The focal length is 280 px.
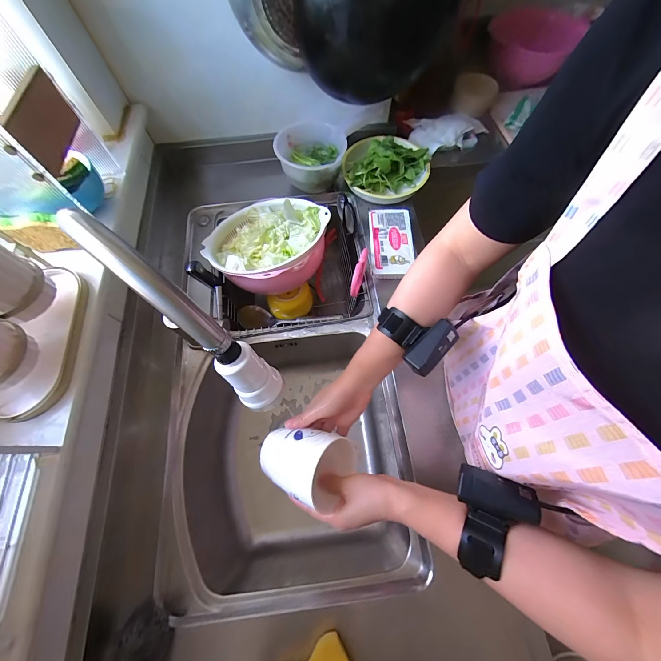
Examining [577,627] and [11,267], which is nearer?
[577,627]

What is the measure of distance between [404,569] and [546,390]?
14.94 inches

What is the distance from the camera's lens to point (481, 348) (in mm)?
370

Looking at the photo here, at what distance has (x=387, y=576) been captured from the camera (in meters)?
0.42

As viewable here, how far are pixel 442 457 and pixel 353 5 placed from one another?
71.8cm

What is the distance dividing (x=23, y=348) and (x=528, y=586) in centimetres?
56.4

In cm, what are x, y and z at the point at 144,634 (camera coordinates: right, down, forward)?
(-22.8, 37.1, 34.8)

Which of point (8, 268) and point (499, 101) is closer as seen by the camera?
point (8, 268)

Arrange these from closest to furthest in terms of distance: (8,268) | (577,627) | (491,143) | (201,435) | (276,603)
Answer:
(577,627) < (8,268) < (276,603) < (201,435) < (491,143)

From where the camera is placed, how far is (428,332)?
34.4 centimetres

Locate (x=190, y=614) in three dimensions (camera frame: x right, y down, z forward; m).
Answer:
(-0.196, 0.399, 0.401)

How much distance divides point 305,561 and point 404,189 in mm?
771

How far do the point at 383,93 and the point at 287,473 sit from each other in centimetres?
67.0

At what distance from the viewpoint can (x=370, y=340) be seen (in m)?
0.37

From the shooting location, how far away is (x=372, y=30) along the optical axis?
1.405 ft

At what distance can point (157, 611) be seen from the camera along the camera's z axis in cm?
37.8

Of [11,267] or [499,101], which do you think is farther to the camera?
[499,101]

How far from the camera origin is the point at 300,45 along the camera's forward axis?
1.605 ft

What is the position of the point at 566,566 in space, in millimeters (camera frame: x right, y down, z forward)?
(197, 197, 238)

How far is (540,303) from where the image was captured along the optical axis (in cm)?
21.5

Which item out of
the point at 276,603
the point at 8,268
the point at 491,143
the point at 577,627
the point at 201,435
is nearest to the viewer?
the point at 577,627

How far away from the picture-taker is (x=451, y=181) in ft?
2.38

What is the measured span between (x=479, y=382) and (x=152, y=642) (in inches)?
20.51
